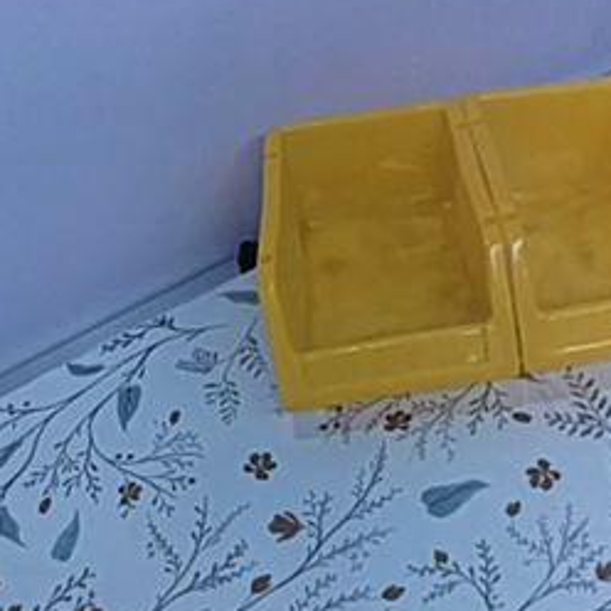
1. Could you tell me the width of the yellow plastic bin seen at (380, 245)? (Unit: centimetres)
11.9 centimetres
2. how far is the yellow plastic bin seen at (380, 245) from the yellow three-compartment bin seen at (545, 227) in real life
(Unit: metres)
The distance is about 0.104 metres.
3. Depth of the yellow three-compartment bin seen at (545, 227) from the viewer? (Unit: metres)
Estimated at 0.508 metres.
